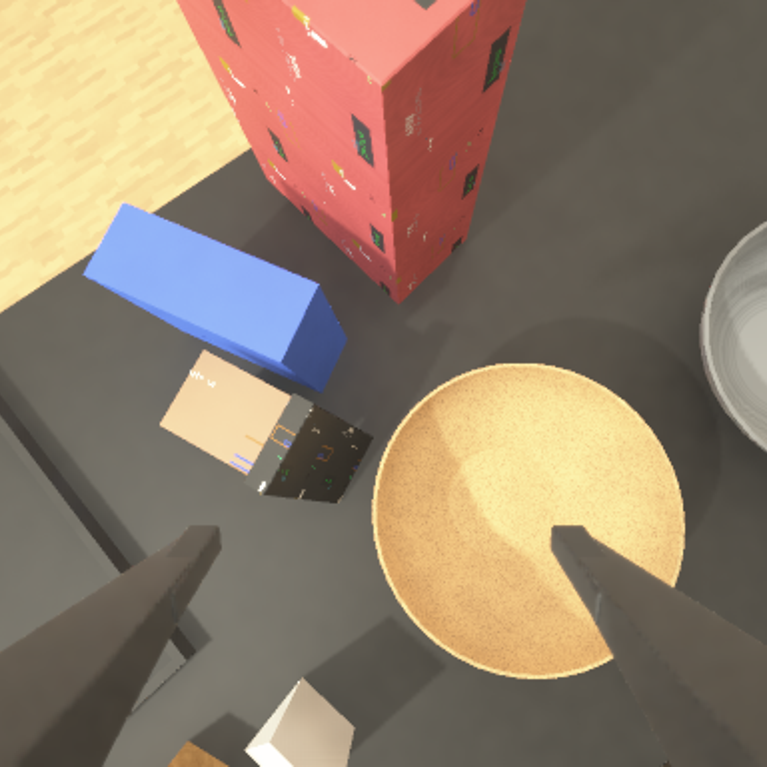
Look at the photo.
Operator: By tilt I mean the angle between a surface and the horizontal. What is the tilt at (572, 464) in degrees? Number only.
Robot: 37
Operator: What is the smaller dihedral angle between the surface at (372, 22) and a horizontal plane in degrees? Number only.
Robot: 0
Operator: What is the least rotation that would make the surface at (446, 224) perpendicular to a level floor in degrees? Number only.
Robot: 0
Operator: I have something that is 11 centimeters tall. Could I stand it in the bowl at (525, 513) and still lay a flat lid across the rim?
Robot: no
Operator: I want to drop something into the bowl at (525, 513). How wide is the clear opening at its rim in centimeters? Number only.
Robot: 18
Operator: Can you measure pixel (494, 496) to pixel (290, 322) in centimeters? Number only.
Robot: 20
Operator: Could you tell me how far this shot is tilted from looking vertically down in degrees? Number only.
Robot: 10
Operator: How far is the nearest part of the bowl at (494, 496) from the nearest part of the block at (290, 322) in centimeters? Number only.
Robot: 7
